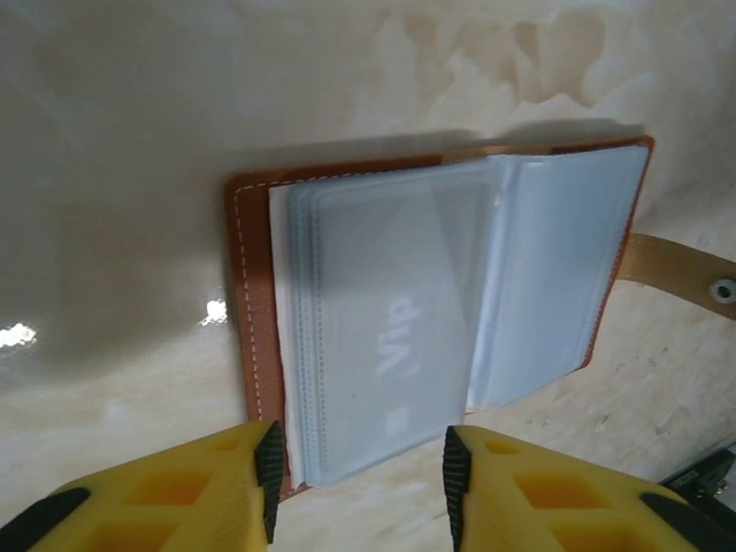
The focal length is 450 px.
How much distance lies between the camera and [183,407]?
0.383 feet

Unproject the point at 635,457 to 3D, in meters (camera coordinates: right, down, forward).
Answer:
(0.194, 0.125, 0.316)

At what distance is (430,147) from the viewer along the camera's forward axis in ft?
0.405

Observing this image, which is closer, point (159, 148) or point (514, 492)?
point (514, 492)

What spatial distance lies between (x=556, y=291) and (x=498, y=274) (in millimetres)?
34

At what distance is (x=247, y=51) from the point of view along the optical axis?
3.60 inches

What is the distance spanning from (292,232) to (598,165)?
0.107 m

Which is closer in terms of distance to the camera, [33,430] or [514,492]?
[514,492]

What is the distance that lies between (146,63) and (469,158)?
8.5cm

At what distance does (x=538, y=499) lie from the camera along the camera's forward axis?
2.82 inches

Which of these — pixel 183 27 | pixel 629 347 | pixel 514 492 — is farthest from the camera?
pixel 629 347

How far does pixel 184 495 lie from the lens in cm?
7.2

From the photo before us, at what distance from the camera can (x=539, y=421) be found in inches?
8.69

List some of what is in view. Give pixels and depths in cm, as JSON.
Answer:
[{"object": "grey credit card", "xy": [385, 332], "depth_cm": 12.7}]

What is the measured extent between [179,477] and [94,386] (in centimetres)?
4.6

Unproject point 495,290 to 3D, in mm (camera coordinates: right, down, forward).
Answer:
(43, 3, 145)

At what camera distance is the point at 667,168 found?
18.8cm

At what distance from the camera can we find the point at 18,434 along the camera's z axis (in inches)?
3.89
